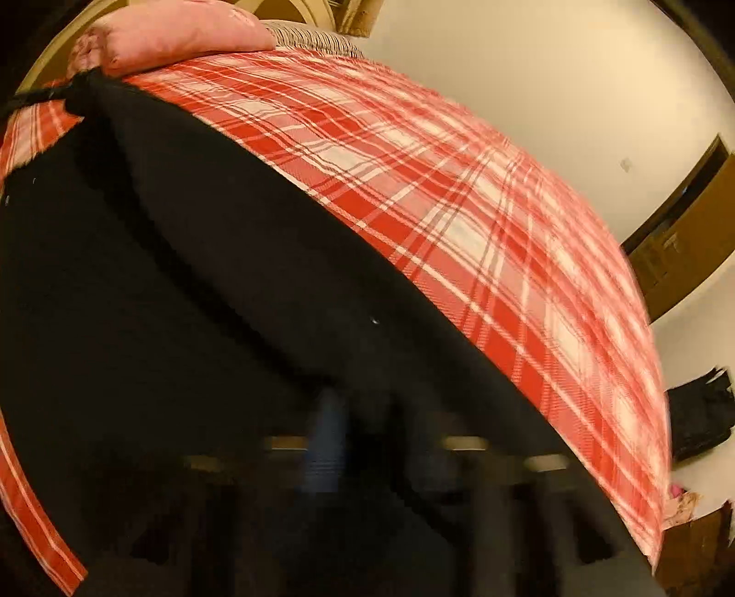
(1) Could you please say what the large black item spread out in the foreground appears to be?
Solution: It appears to be a piece of black fabric, possibly a garment.
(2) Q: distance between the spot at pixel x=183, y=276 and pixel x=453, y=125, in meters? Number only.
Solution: 0.720
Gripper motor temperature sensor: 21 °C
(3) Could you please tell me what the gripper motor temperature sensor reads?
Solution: The gripper motor temperature sensor reads 21 °C.
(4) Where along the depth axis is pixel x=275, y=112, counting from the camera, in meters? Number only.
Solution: 0.291
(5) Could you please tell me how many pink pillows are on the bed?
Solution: Just one
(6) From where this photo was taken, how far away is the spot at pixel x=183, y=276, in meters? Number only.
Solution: 0.133
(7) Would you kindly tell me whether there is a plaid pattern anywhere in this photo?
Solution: Yes, there is
